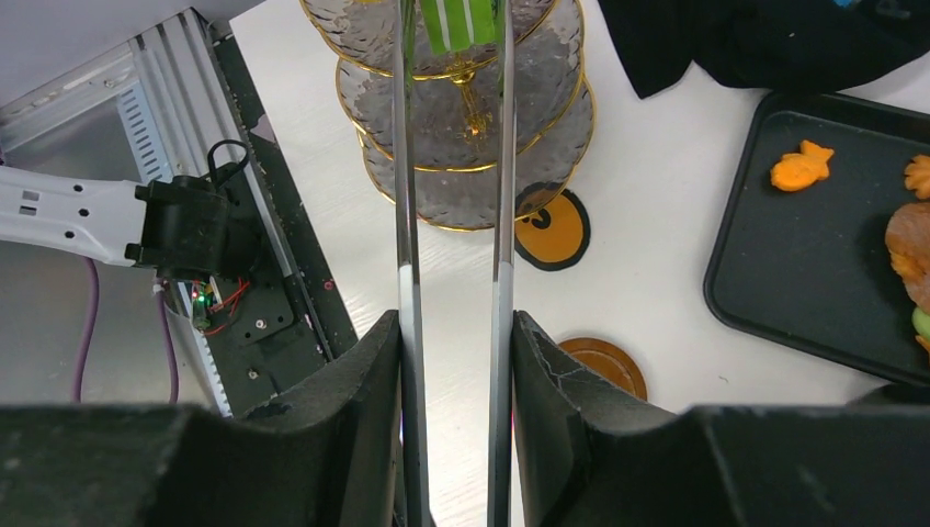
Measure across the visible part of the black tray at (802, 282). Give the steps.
True span ~ 23.9 cm
Edges: (811, 354), (872, 103)
Span in pixels = sqrt((872 - 811)**2 + (354 - 103)**2) = 258 px
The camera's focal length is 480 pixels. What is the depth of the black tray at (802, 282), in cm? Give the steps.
Depth = focal length * true span / span in pixels = 480 * 23.9 / 258 = 44.5 cm
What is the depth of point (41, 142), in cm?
57.6
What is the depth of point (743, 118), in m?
0.468
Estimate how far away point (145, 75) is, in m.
0.568
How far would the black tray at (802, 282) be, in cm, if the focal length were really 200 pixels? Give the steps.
Depth = focal length * true span / span in pixels = 200 * 23.9 / 258 = 18.5 cm
